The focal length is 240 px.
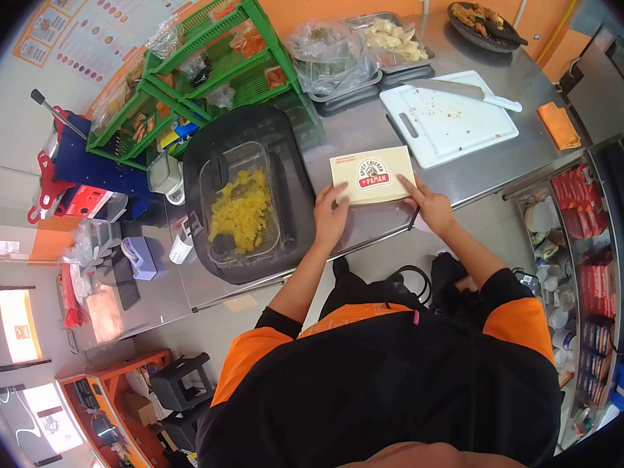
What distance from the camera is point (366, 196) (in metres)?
0.49

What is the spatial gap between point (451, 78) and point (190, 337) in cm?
249.0

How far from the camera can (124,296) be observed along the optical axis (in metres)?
0.78

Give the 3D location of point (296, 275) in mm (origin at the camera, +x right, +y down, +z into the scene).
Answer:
(-28, 77, 439)

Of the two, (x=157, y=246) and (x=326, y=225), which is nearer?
(x=326, y=225)

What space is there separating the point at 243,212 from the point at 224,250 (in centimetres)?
10.5

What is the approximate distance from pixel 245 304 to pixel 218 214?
2.676 feet

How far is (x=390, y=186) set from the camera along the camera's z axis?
0.48 metres

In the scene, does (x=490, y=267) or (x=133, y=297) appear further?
(x=133, y=297)

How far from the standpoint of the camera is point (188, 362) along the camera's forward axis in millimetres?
1653

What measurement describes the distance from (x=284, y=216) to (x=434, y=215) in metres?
0.39

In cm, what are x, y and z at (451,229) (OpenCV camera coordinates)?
(27.9, -1.1, 42.4)

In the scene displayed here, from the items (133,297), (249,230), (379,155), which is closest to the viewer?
(379,155)

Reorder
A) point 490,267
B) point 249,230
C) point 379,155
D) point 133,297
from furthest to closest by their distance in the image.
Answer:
point 133,297 > point 249,230 > point 379,155 > point 490,267

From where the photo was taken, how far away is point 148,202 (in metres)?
0.74

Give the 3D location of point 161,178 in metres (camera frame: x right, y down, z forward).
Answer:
(-0.475, -0.177, 0.637)

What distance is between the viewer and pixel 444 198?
44.7 centimetres

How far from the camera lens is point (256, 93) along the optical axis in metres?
0.67

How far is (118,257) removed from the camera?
0.82m

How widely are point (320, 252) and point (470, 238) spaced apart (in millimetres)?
297

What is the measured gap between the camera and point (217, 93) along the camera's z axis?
583 mm

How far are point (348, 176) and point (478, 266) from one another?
0.32 m
